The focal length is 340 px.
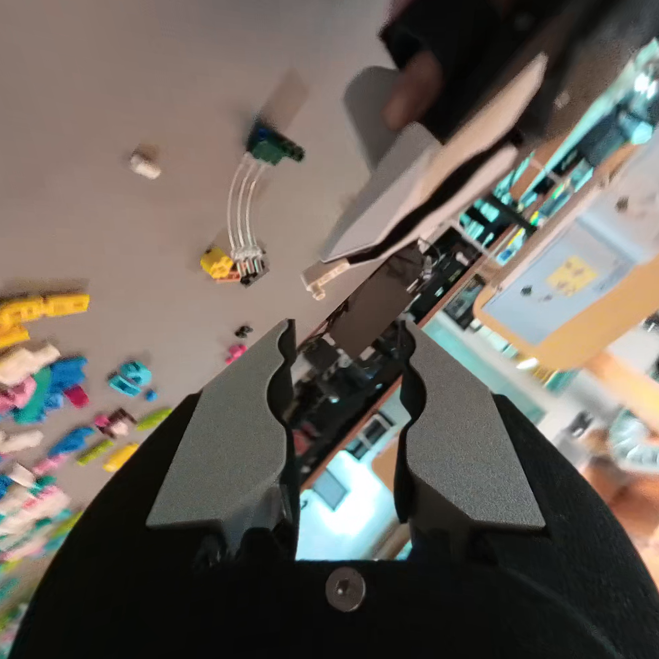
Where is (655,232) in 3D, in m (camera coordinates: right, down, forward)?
(0.471, -0.138, 0.474)

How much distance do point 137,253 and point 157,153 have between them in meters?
0.05

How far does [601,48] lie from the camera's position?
0.397 ft

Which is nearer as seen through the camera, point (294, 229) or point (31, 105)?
point (31, 105)

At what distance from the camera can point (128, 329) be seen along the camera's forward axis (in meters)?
0.21

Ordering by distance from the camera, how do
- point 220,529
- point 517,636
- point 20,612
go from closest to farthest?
point 517,636
point 220,529
point 20,612

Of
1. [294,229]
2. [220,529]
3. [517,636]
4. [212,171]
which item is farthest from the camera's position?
[294,229]

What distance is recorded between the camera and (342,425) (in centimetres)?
175.4

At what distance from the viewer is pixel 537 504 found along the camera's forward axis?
0.199ft

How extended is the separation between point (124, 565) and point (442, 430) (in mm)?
67

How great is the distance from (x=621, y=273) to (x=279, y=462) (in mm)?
646

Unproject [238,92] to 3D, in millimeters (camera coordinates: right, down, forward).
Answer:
(-39, -104, 161)

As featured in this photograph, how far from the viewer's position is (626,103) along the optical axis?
5.837ft

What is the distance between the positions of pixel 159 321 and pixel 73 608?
0.644ft

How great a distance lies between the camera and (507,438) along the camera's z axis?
7.5cm

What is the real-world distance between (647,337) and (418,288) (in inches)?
193.14

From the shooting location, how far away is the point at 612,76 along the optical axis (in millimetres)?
145

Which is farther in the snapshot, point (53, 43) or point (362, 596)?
point (53, 43)

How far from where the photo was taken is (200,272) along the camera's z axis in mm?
225

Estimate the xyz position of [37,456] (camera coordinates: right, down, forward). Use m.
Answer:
(-0.188, 0.083, 0.226)

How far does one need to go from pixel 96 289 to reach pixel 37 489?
17.3cm

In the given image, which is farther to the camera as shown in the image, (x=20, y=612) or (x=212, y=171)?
(x=20, y=612)

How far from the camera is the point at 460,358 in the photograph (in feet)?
13.49
